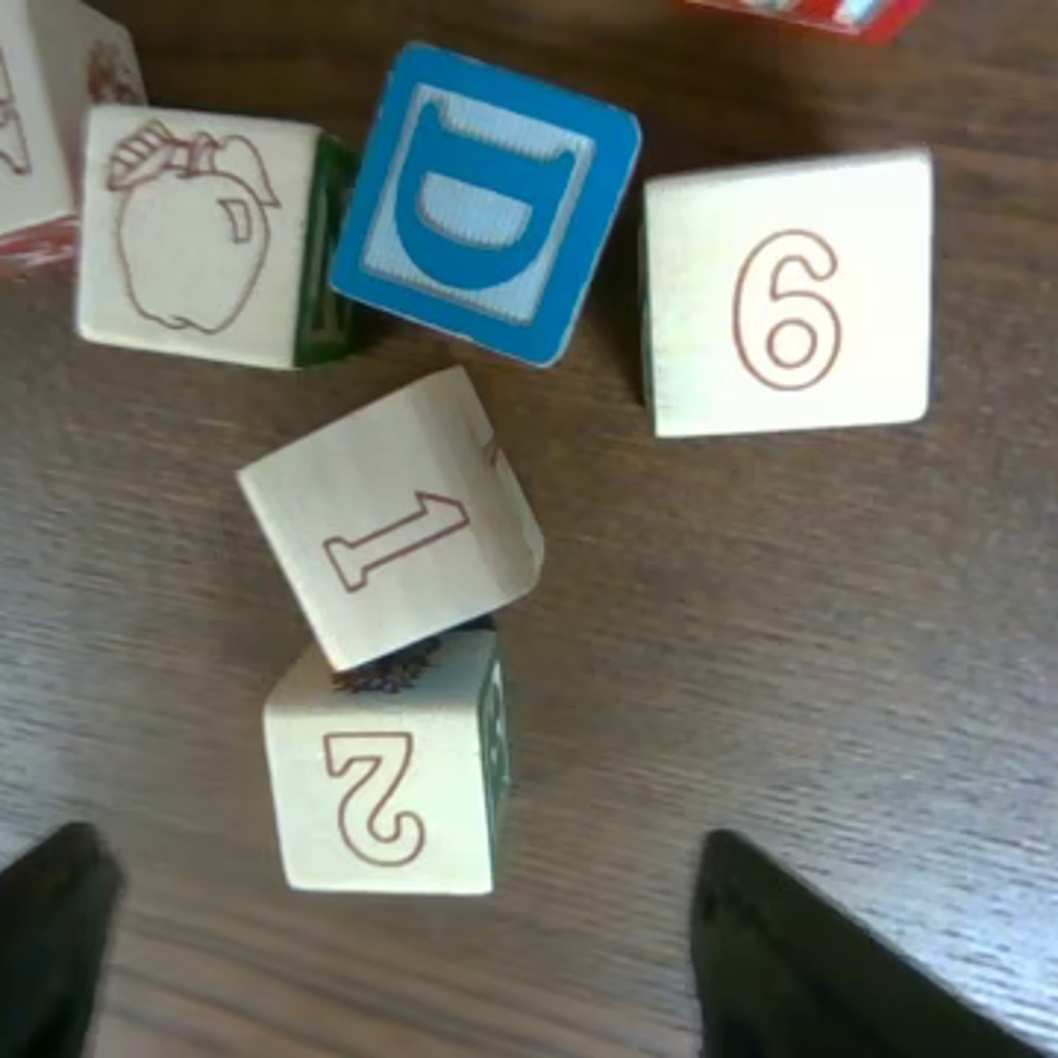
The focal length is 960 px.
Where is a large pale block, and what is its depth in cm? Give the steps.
Location: (386, 498)
Edges: (348, 418), (449, 627)
Apparent size = √((449 − 348)² + (627 − 418)²) = 232 px
Real size ≈ 3.0 cm
Distance from the camera = focal length × real size ÷ apparent size = 960 × 3.0 ÷ 232 = 12.4 cm
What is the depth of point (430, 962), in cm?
16.9
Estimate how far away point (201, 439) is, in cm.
15.8
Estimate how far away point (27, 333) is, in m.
0.161
